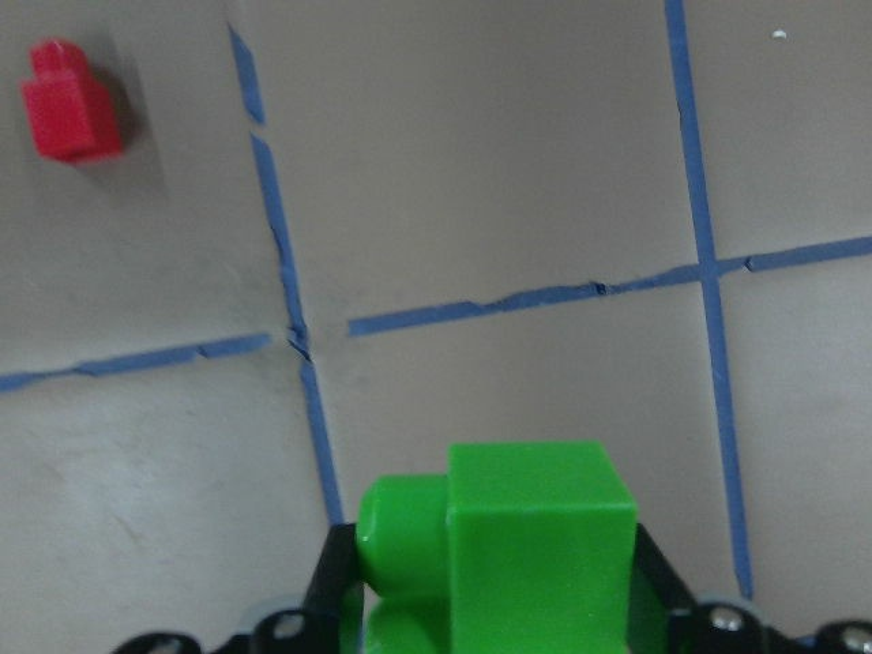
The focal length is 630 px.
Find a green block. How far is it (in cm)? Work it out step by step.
Position in the image: (512, 545)
Edges: (359, 547), (632, 547)
Apparent size = 632 - 359 = 273 px
True size ~ 5.7 cm
Distance from the camera = focal length * true size / apparent size = 630 * 5.7 / 273 = 13.2 cm
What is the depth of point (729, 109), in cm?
35.2
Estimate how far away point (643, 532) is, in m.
0.145
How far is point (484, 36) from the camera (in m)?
0.347
